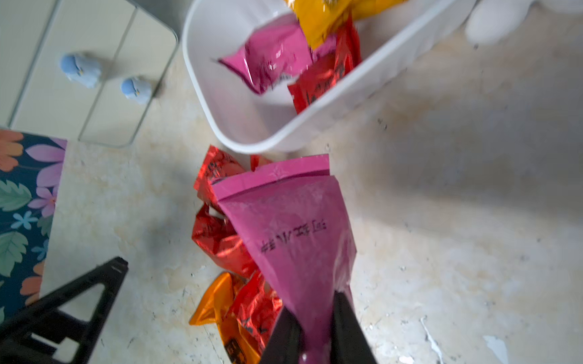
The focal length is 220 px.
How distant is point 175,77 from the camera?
31.9 cm

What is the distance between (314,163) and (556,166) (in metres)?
0.18

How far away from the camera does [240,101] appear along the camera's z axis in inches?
9.35

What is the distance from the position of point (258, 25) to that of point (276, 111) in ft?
0.30

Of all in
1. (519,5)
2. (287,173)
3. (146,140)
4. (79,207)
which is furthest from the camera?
(79,207)

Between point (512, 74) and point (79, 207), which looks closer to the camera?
point (512, 74)

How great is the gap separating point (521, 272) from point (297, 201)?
0.18 metres

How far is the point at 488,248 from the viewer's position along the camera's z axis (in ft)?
0.51

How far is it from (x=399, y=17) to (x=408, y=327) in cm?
24.6

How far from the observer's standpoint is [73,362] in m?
0.16

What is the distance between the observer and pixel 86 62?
25.5 centimetres

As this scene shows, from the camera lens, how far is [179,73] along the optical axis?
0.32m

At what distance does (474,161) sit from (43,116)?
0.43 meters

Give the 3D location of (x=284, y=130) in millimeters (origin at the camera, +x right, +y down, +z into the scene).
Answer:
(-4, -35, 161)

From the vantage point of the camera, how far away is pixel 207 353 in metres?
0.26

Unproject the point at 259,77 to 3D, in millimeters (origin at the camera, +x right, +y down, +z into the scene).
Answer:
(-28, -89, 205)

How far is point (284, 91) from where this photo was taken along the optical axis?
0.24 meters

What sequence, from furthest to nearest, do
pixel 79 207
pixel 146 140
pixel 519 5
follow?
1. pixel 79 207
2. pixel 146 140
3. pixel 519 5

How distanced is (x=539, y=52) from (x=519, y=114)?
0.144ft

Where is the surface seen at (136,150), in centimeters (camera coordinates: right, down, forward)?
(-22.6, -4.4, 34.7)

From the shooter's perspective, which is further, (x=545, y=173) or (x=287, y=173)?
(x=545, y=173)

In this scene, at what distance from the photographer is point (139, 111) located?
0.33 m

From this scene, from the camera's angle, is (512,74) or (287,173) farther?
(512,74)
